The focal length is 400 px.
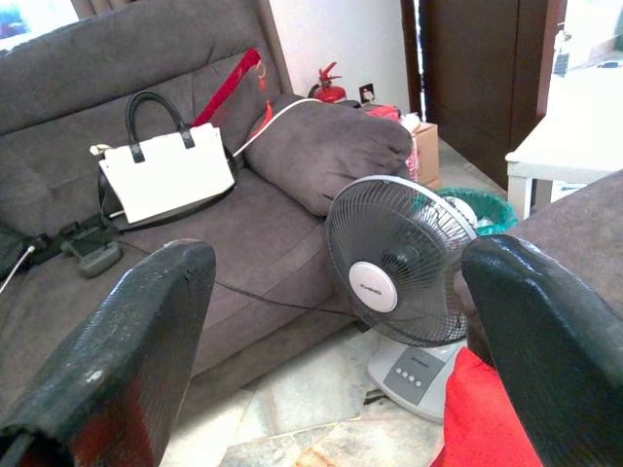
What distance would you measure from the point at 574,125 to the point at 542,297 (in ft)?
4.379

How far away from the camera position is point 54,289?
2.742 ft

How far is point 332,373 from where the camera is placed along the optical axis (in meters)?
1.034

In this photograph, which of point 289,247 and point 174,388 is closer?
point 174,388

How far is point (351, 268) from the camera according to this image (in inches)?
28.17

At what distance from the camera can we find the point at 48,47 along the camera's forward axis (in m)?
1.020

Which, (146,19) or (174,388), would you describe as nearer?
(174,388)

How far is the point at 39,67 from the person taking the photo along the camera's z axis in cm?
100.9

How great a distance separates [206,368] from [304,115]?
66.4 cm

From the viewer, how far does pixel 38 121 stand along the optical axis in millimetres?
1032

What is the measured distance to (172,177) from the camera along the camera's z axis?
99.0 centimetres

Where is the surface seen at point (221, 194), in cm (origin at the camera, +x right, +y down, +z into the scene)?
(-23.0, -10.1, 101.0)

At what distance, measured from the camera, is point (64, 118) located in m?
1.050

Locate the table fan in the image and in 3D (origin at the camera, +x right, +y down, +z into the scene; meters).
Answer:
[394,263], at (0.143, 0.051, 0.669)

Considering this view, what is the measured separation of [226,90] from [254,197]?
0.324m

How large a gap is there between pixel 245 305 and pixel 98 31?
2.770 feet

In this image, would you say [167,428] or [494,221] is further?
[494,221]

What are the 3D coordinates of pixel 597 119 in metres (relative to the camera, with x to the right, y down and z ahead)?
(0.843, -0.336, 1.137)
